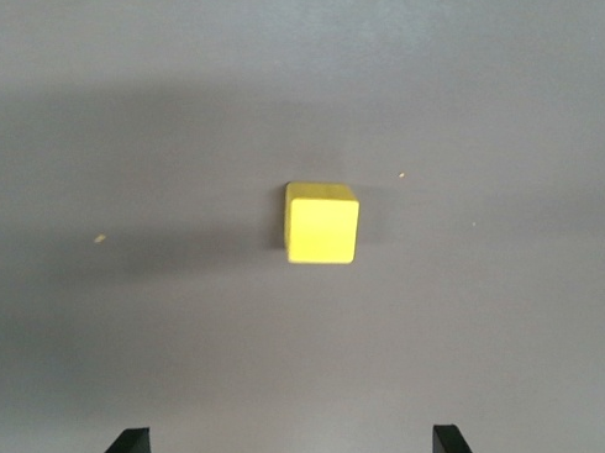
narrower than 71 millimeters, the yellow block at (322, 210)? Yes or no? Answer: Yes.
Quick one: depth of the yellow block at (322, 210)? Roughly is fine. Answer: Roughly 35 centimeters.
